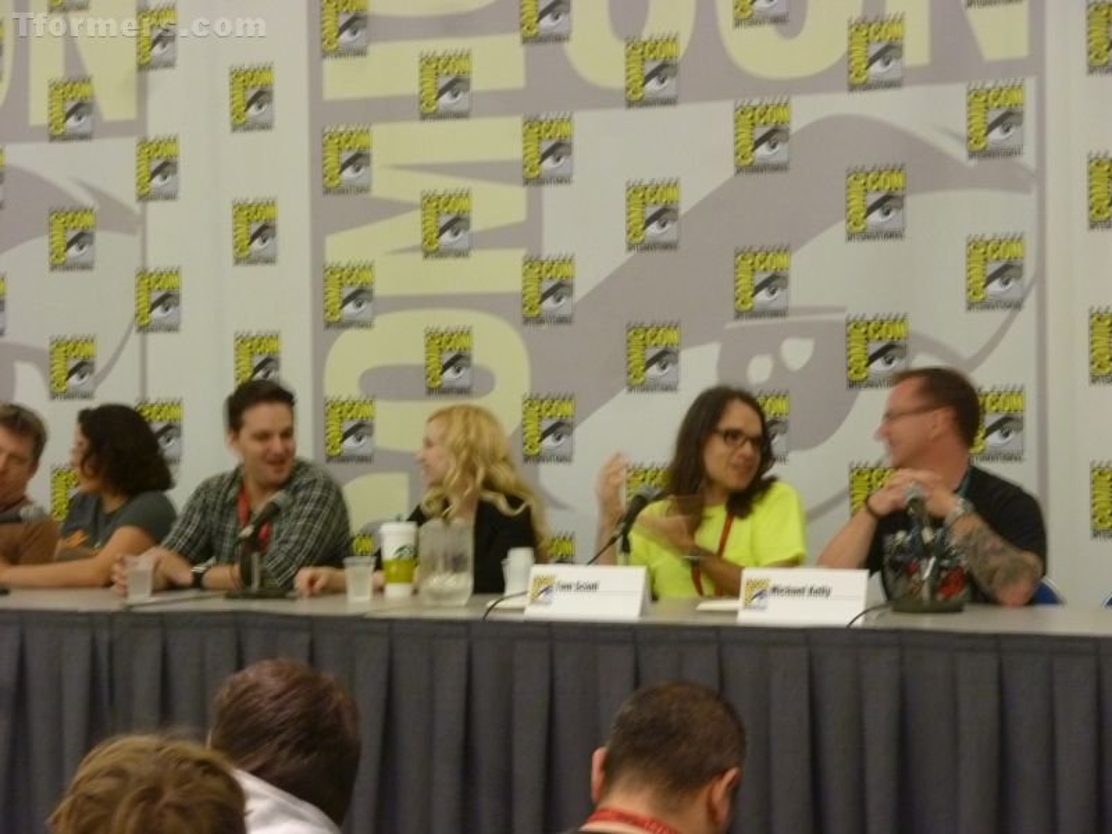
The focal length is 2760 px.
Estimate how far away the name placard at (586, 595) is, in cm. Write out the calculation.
Opposite edges: (527, 591), (649, 594)
Real span across the line of sight ≈ 26.4 cm
Span in pixels = √((649 - 527)² + (594 - 591)²) = 122 px
Depth = focal length · real span / span in pixels = 2760 · 26.4 / 122 = 597.2 cm
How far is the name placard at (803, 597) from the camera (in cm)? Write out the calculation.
Opposite edges: (738, 594), (867, 598)
Real span across the line of sight ≈ 26.8 cm
Span in pixels = √((867 - 738)² + (598 - 594)²) = 129 px
Depth = focal length · real span / span in pixels = 2760 · 26.8 / 129 = 573.4 cm
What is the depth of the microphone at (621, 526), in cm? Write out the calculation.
Opposite edges: (645, 487), (593, 564)
Real span across the line of sight ≈ 21.3 cm
Span in pixels = √((645 - 593)² + (564 - 487)²) = 93 px
Depth = focal length · real span / span in pixels = 2760 · 21.3 / 93 = 632.1 cm
